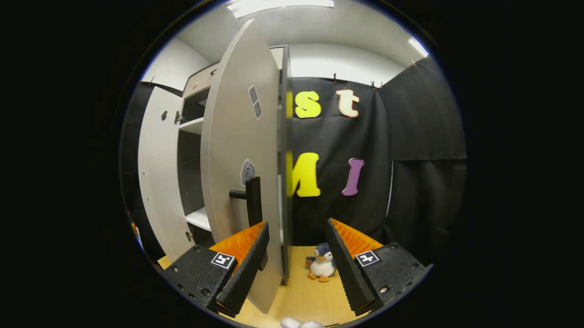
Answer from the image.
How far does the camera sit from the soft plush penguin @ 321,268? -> 48 cm, roughly.
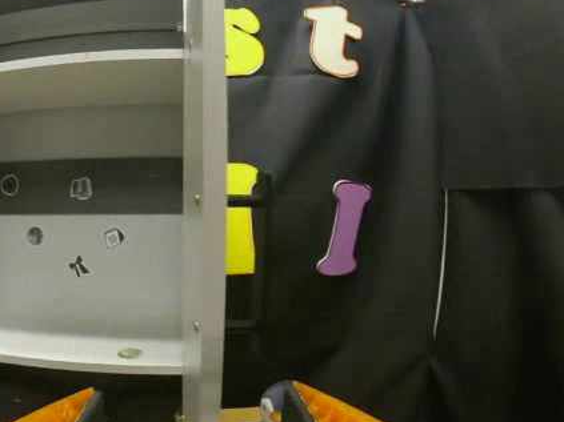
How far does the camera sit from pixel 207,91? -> 25 cm, roughly.
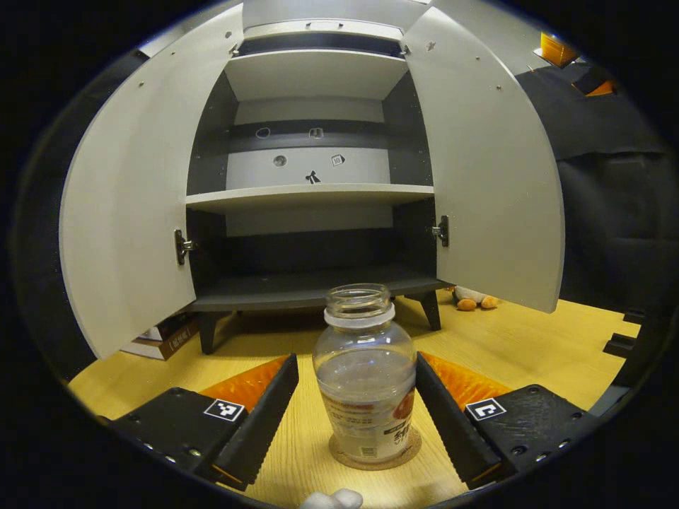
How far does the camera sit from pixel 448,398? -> 8 cm, roughly.
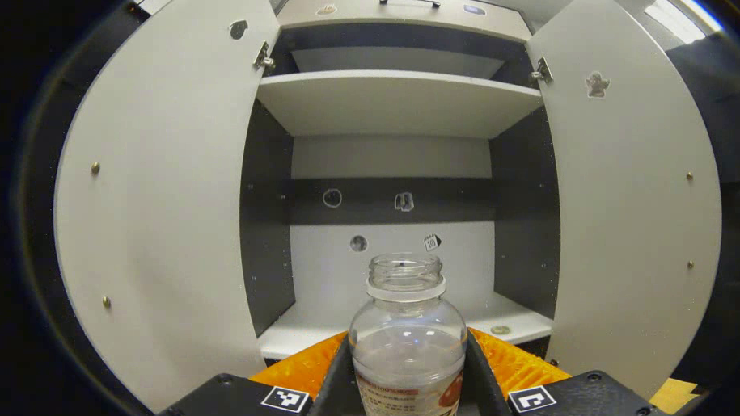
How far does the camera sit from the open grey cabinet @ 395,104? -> 41 cm, roughly.
